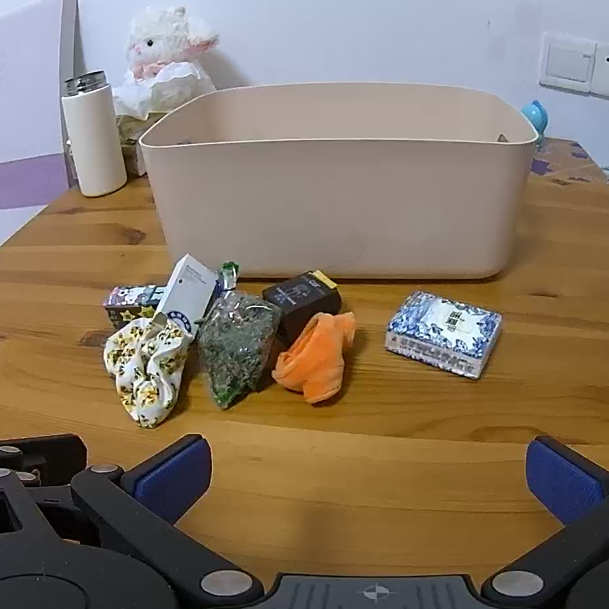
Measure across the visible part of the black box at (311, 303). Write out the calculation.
Actual span ≈ 4.3 cm
Endpoints: (281, 315), (340, 293)
Span in pixels = √((340 − 281)² + (315 − 293)²) = 63 px
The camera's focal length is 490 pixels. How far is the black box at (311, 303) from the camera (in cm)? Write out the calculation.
Depth = focal length × actual span ÷ span in pixels = 490 × 4.3 ÷ 63 = 33.4 cm
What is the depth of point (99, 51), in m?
0.69
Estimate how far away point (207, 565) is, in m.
0.06
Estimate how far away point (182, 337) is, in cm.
28.4
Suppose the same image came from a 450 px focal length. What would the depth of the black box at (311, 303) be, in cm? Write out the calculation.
Depth = focal length × actual span ÷ span in pixels = 450 × 4.3 ÷ 63 = 30.7 cm
